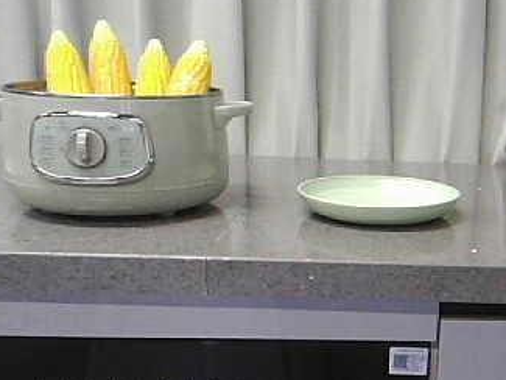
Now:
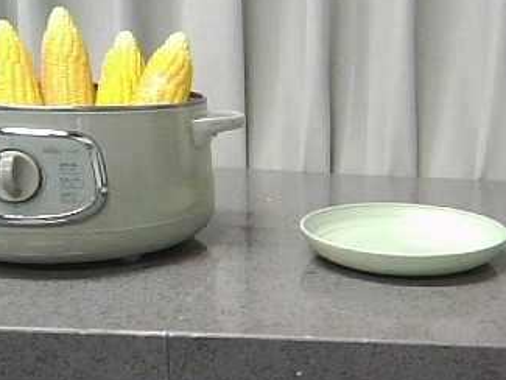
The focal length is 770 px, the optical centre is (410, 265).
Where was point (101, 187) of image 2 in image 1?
[150, 157]
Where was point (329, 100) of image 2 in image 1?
[316, 96]
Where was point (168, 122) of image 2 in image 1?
[196, 108]
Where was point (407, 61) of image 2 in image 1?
[381, 62]
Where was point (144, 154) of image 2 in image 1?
[179, 132]
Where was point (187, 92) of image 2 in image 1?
[207, 87]
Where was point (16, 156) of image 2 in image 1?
[88, 132]
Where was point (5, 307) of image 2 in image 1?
[83, 243]
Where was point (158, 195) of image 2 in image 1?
[189, 164]
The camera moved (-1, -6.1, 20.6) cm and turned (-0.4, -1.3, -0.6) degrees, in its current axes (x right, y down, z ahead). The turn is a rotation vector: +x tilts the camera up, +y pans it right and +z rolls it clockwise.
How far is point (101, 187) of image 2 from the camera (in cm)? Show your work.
In image 1: (150, 157)
Lens distortion: small
Corrected for the turn = (150, 157) rotated by (0.4, 1.3, 0.6) degrees = (170, 150)
Shift in x = 170 − 101 = 69 px
Pixels from centre = 170 − 410 = -240 px
Depth = (focal length × move right − pixels from centre × move ahead) / shift = (770 × (-1) − (-240) × 20.6) / 69 = (-770 − (-4944)) / 69 = 4174 / 69 = 60.5 cm
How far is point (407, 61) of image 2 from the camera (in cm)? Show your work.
In image 1: (381, 62)
Lens distortion: small
Corrected for the turn = (381, 62) rotated by (0.4, 1.3, 0.6) degrees = (401, 56)
Shift in x = 401 − 407 = -6 px, too small to triangulate
Depth by eye ≈ 109.5 cm
